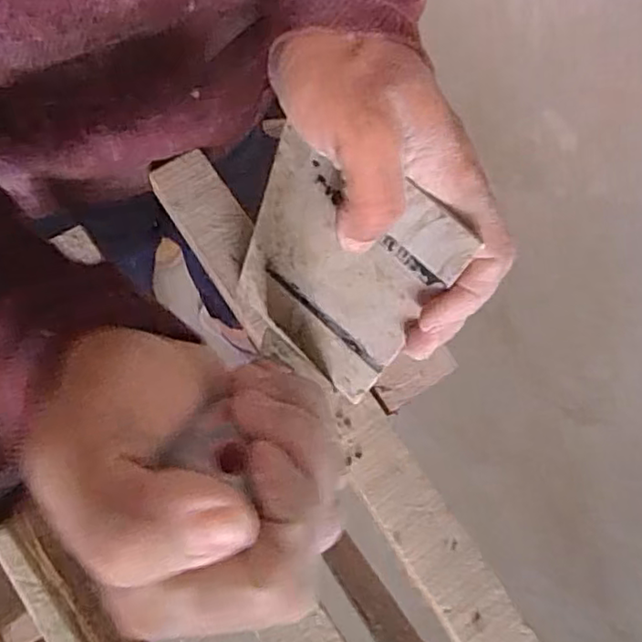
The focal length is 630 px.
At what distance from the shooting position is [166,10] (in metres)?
0.254

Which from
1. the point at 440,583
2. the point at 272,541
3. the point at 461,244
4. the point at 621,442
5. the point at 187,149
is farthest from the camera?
the point at 621,442

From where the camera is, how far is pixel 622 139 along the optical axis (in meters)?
1.618

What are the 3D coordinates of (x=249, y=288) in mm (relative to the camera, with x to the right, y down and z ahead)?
(-40, -18, 353)

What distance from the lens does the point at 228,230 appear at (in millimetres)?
382

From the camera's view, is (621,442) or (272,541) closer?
(272,541)

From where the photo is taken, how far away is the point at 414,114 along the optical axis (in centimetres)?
21.8

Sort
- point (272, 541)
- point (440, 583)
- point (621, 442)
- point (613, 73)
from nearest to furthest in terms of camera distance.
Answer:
point (272, 541), point (440, 583), point (621, 442), point (613, 73)

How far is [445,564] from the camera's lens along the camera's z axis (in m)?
0.330

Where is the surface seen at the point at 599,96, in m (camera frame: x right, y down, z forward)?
(0.718, -0.579, 1.622)

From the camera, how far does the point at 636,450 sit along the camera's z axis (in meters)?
1.241

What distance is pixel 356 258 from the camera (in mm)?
280

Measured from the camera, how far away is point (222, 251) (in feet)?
1.239

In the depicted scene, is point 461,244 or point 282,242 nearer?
point 461,244

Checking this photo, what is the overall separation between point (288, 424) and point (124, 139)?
235mm

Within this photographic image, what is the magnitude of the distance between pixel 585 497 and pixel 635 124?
0.998m

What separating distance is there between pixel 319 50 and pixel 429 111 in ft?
0.141

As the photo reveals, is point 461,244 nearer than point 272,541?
No

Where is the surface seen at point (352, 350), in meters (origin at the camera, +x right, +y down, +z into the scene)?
(0.016, 0.015, 0.322)

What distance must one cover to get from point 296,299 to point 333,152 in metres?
0.113

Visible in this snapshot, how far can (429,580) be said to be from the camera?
1.076 feet

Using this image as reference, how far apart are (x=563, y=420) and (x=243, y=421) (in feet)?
3.867

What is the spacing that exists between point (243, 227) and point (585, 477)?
1038mm
